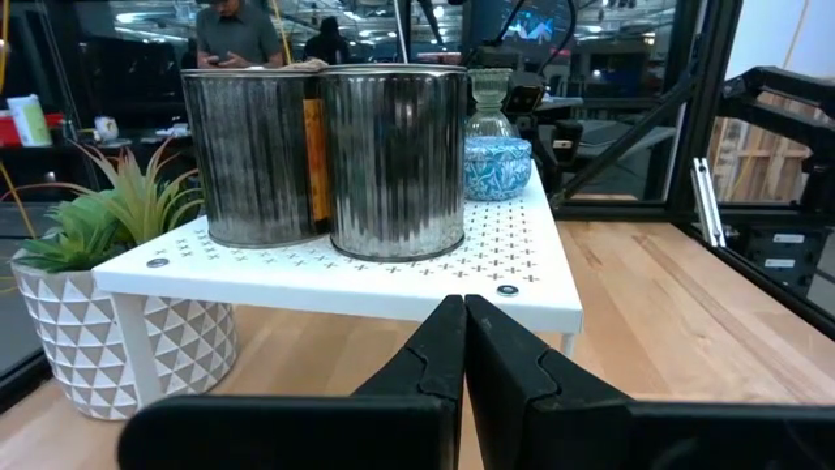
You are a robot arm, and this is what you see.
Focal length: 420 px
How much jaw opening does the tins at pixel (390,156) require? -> 0.065 m
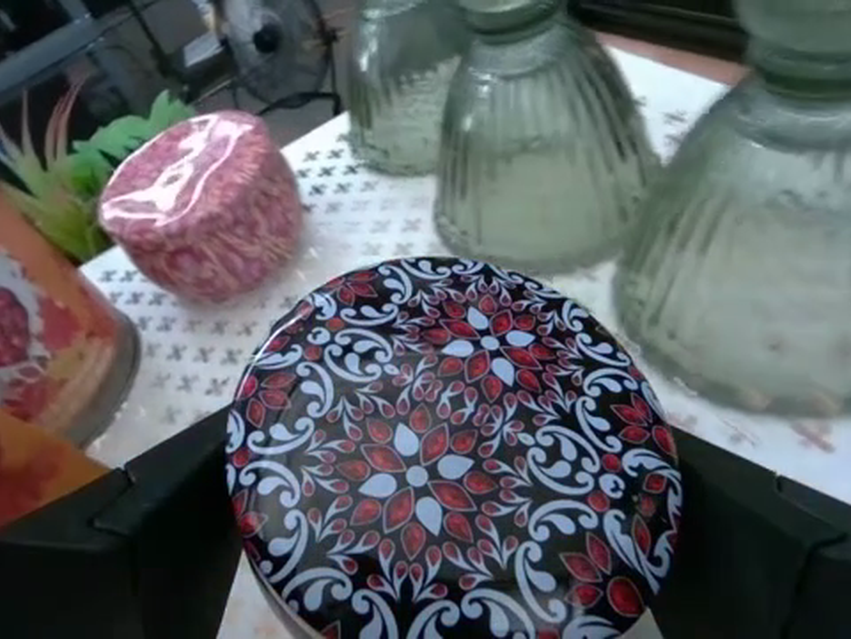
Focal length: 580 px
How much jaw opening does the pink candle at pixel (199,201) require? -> 0.059 m
